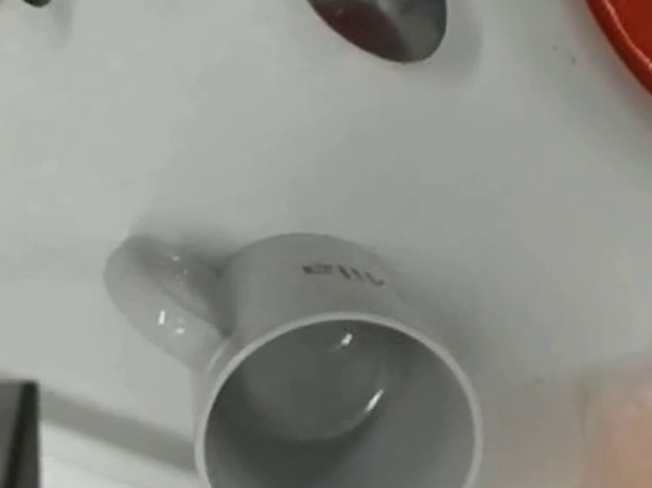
1. What's the range from the camera to point (572, 333)? Use inches.
17.7 in
2. Give the 3D distance separating point (200, 320) and point (12, 266). Use inches.
4.1 in
3. How far is point (357, 240) located from point (572, 333)? Use inches.
3.4 in
